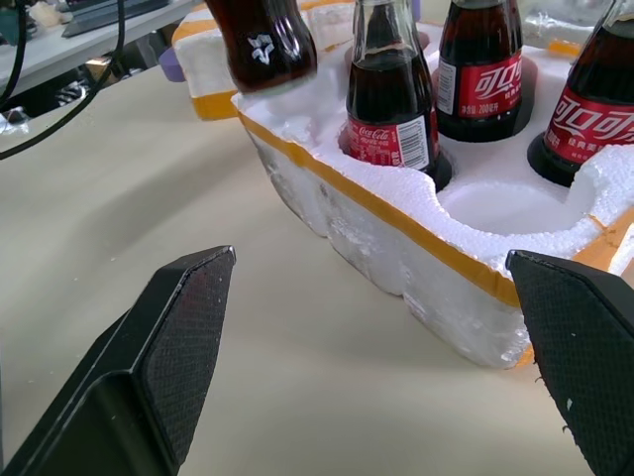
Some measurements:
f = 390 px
<question>How much is the distance from pixel [474, 202] to pixel [524, 73]?
[A] 3.9 in
[B] 7.0 in
[C] 12.4 in</question>
<answer>A</answer>
<question>Camera-to-pixel [474, 202] range?
[A] 8.3 in
[B] 12.0 in</question>
<answer>A</answer>
<question>Please tell me the depth of pixel [426, 180] as seen from the camera.
[A] 7.4 in
[B] 4.2 in</question>
<answer>A</answer>
